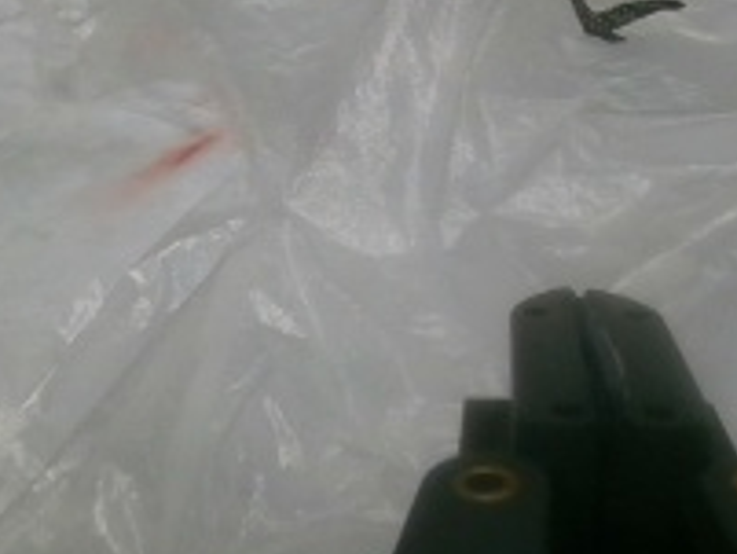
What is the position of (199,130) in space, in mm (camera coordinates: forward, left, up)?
(197, 37, 33)

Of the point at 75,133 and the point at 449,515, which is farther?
the point at 75,133

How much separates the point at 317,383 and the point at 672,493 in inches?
2.82

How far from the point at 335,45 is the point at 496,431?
5.18 inches

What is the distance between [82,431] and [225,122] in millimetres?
86

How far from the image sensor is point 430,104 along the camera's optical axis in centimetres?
17.5

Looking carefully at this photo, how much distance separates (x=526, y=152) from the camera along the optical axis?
163 millimetres

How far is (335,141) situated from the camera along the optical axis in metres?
0.177

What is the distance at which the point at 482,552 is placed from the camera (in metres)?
0.062

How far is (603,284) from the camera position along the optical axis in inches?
5.39

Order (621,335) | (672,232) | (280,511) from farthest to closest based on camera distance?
(672,232) > (280,511) > (621,335)

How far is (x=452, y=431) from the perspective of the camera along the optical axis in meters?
0.119

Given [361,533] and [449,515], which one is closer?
[449,515]

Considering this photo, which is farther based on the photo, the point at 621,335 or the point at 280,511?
the point at 280,511

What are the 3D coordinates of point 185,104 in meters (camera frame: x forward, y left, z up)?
(0.203, 0.042, 0.040)

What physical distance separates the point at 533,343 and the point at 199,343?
2.86 inches

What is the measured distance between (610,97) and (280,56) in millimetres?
78

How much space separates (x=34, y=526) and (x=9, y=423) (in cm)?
2.7

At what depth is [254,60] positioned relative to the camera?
0.655 feet

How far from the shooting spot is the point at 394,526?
10.8 cm

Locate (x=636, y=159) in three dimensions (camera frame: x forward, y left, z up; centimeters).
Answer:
(15.8, -5.4, 2.4)

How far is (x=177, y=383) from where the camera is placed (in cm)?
14.0

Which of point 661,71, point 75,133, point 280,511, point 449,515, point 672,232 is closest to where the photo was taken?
point 449,515
